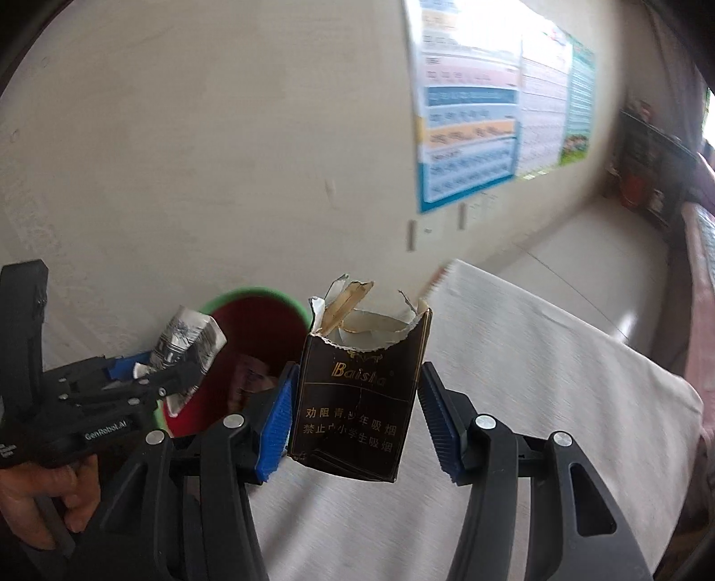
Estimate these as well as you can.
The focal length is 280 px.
Q: Compute the depth difference, the spot at (x=372, y=134) minus the spot at (x=304, y=525).
A: approximately 9 in
Q: dist the spot at (x=372, y=134) to the wrapper at pixel (x=189, y=342)?
A: approximately 17 in
Q: Please determine whether the white cloth-covered table at pixel (x=537, y=380) is closer to the camera than the spot at (x=409, y=214).
A: yes
Q: Determine whether the torn dark cigarette pack at pixel (x=358, y=403) is positioned farther from the camera than the spot at (x=398, y=107).
A: no
Q: Judging by depth only, is the spot at (x=385, y=187) nearer to the viewer than the wrapper at pixel (x=189, y=342)?
A: no
Q: Guess how far the spot at (x=363, y=69) is from the lens.
A: approximately 13 in
Q: How far away does the spot at (x=306, y=245) sit from the point where this was shot?
A: approximately 20 in
